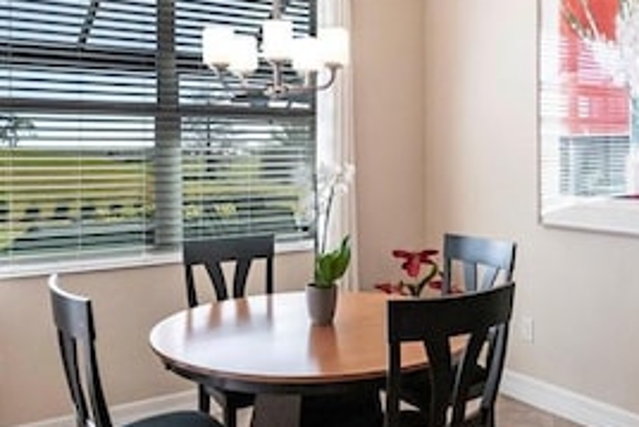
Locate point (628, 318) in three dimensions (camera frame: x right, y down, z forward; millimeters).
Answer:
(1436, 483, 3294)

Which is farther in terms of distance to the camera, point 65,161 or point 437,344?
point 65,161

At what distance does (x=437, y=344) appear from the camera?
1979 mm

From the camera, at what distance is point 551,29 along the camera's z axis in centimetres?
357

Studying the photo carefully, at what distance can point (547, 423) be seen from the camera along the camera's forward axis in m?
3.60

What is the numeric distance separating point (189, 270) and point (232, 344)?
94 cm

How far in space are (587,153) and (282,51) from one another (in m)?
1.72

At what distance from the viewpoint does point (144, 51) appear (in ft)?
12.0

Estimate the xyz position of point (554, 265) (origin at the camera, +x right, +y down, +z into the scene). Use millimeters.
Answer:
(1212, 265, 3665)

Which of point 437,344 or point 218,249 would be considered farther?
point 218,249

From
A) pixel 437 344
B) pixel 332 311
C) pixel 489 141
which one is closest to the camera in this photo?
pixel 437 344

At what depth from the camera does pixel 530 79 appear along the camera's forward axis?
373cm

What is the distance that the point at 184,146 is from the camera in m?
3.82

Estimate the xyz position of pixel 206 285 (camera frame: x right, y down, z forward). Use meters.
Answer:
(-0.56, 0.35, 3.79)

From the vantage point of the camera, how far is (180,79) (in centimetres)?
378

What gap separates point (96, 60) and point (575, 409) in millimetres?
2900

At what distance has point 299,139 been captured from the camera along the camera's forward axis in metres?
4.18

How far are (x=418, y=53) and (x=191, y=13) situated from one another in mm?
1424

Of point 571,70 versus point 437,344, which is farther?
point 571,70

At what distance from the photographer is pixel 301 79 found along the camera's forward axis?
166 inches

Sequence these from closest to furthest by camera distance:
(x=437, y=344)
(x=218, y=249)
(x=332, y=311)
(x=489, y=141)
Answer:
(x=437, y=344) → (x=332, y=311) → (x=218, y=249) → (x=489, y=141)

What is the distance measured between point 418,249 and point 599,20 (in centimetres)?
181

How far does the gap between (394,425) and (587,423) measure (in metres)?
1.95
